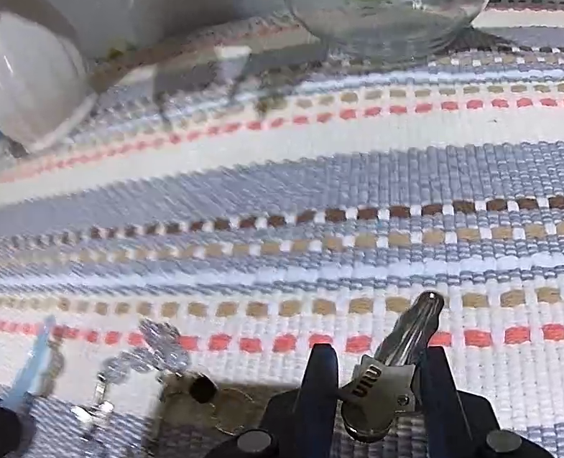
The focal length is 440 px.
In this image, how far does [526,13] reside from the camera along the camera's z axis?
0.820ft

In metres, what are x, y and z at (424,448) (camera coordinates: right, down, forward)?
(0.039, 0.064, 0.111)

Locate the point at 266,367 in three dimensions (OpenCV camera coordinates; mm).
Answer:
(-6, 47, 145)

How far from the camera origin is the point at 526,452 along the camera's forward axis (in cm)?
6.6

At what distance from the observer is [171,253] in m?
0.195

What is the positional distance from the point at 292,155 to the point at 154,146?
9.7 centimetres

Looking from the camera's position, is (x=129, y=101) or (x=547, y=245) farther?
(x=129, y=101)

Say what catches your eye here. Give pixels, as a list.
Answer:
- silver hair clip [394, 367]

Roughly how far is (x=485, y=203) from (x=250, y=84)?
0.170 m

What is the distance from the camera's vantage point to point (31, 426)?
15.9cm

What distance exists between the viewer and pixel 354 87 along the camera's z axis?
0.763 feet

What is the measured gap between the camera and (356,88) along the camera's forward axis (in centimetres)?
23.1

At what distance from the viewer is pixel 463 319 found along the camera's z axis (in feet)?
0.436

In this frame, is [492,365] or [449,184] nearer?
[492,365]

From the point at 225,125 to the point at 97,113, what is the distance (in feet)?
0.476

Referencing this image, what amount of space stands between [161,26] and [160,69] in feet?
0.281

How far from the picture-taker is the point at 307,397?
0.309 ft

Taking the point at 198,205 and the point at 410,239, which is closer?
the point at 410,239
